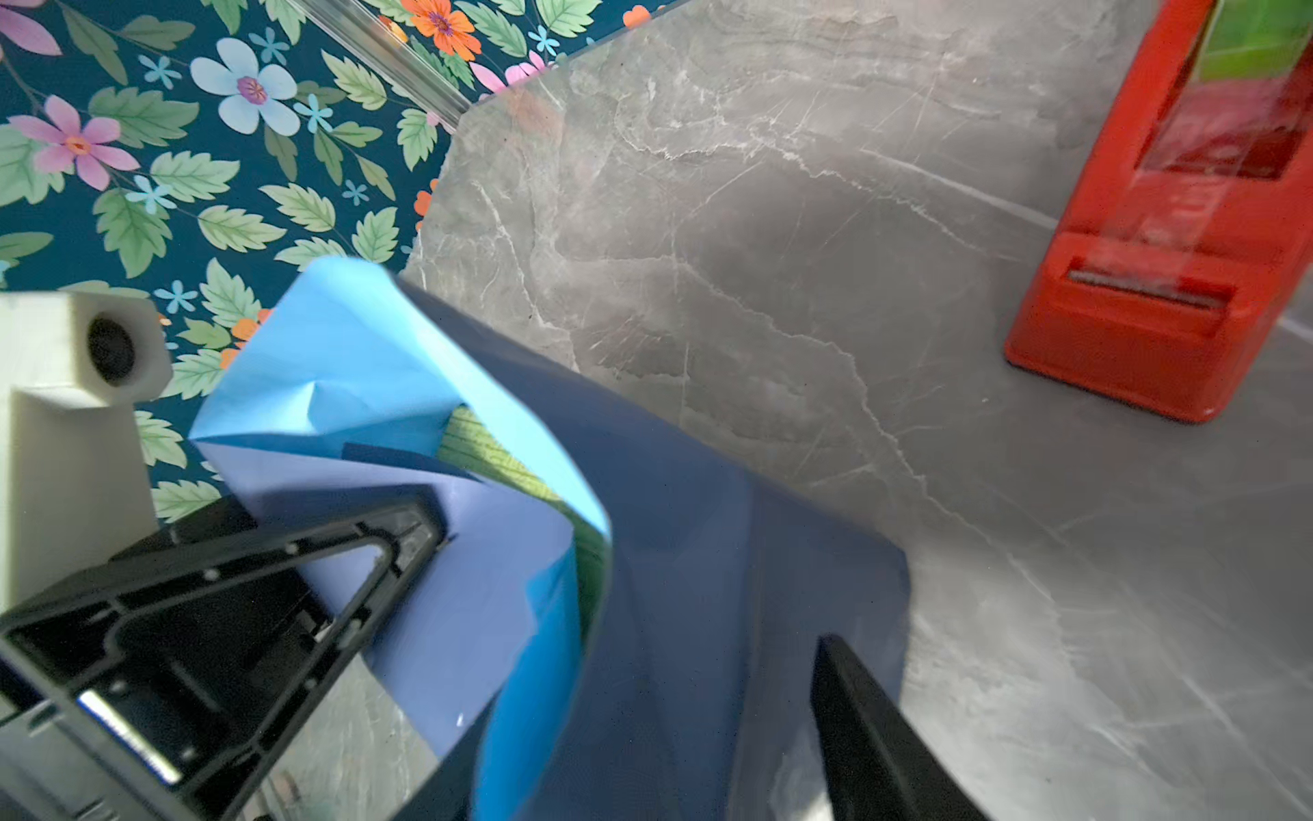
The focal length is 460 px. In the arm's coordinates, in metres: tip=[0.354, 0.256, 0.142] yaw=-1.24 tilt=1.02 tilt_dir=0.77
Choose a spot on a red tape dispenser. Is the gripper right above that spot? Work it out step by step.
Red tape dispenser: pixel (1178, 258)
Going straight down, the gripper lands at: (682, 659)
Offset right in the picture ≈ 0.111 m
Offset up in the picture ≈ 0.082 m
Picture right, in the arm's axes = (cos(yaw), sin(yaw)) = (cos(-1.24), sin(-1.24)) = (0.325, -0.946)
Picture up, in the arm's axes = (-sin(yaw), cos(yaw)) = (0.946, 0.325)
Move = offset right × picture right + offset up × picture up = 0.111 × (0.325, -0.946) + 0.082 × (0.946, 0.325) = (0.114, -0.078) m
New position = tip + move = (0.354, 0.256) + (0.114, -0.078) = (0.468, 0.178) m
Distance to move = √(0.114² + (-0.078)²) = 0.138 m
Lined up (within 0.02 m)? 0.138 ≥ 0.02, so no
